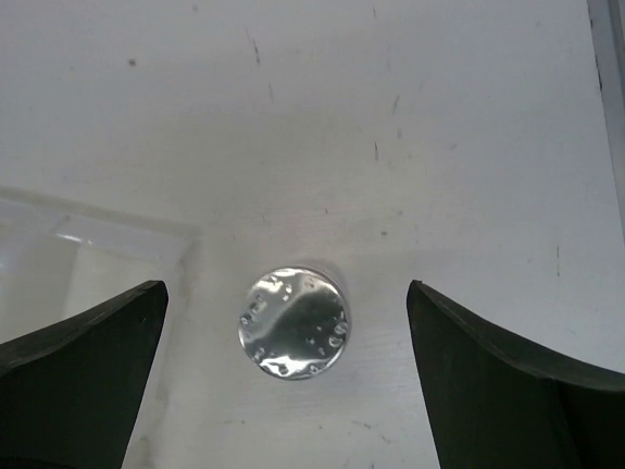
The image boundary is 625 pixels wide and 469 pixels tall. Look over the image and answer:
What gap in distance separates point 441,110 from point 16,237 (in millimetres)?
349

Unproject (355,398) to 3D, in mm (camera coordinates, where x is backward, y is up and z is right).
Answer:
(-356, -138, 37)

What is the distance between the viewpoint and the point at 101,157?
374 mm

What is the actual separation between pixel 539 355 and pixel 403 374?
287 millimetres

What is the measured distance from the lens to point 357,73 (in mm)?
364

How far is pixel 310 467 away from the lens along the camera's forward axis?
35.6 cm

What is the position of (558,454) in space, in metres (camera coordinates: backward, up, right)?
(-0.064, -0.034, 0.037)

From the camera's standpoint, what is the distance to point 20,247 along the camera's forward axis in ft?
1.00

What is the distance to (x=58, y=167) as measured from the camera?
0.38 metres

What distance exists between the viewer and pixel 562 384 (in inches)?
2.50

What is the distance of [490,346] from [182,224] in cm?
31.8

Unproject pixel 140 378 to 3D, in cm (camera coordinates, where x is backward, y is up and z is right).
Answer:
(-12.6, -4.3, -5.2)

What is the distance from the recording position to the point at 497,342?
9.2cm

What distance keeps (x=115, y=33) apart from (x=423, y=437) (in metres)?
0.44

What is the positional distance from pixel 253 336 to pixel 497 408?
14.7cm

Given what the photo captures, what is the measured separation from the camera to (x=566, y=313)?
1.144ft

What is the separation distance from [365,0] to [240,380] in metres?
0.34

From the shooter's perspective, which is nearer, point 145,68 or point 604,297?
point 604,297

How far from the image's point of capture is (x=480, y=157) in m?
0.36
